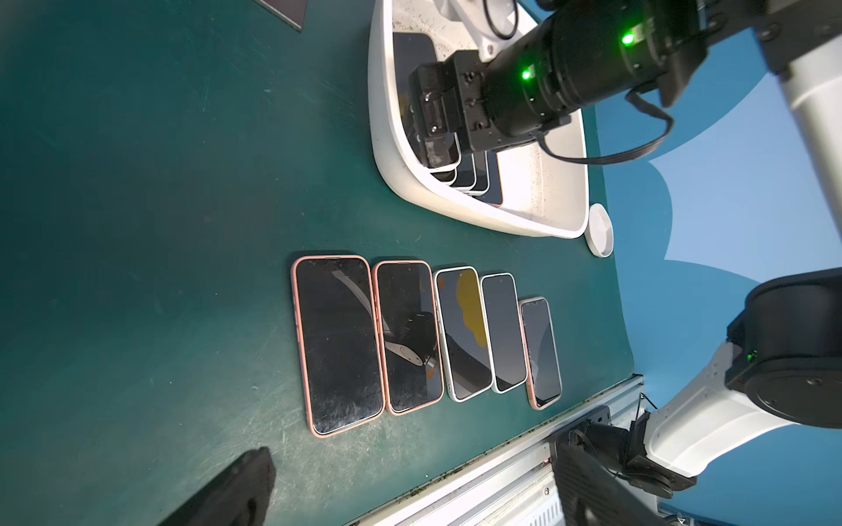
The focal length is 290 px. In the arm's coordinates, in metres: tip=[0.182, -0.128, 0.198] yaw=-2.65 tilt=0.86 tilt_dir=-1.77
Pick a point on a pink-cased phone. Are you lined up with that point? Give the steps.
Pink-cased phone: at (299, 331)
Where the gripper would land if lowered straight down: (282, 380)
Offset right in the image ~ 0.010 m
Offset up in the image ~ 0.038 m
Image right, in the arm's axes = (cos(yaw), sin(yaw)) = (cos(-2.65), sin(-2.65)) = (-0.882, -0.472)
Image up, in the arm's axes = (-sin(yaw), cos(yaw)) = (0.472, -0.882)
Move = offset right * image right + offset up * image up = 0.010 * (-0.882, -0.472) + 0.038 * (0.472, -0.882) = (0.009, -0.038) m
Target = tip + move = (0.182, -0.128) + (0.009, -0.038) = (0.191, -0.166) m
Length of the move = sqrt(0.009**2 + (-0.038)**2) = 0.039 m
Lined up (within 0.02 m)? 0.039 >= 0.02, so no
